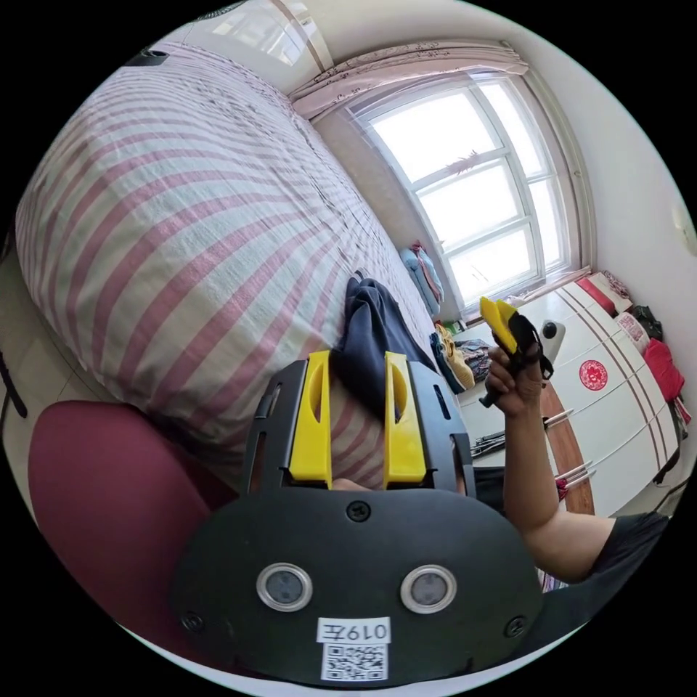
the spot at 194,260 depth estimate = 4.6 in
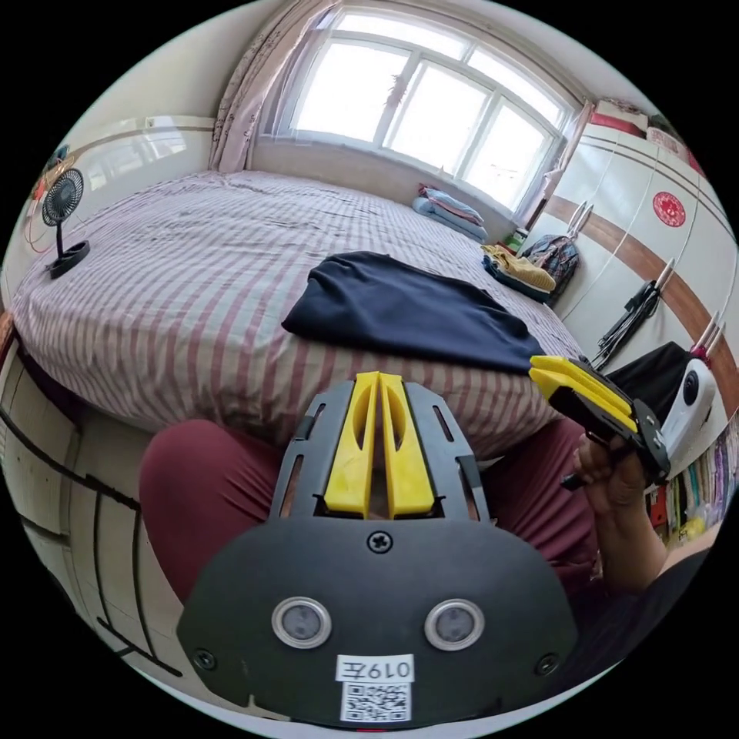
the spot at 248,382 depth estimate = 11.4 in
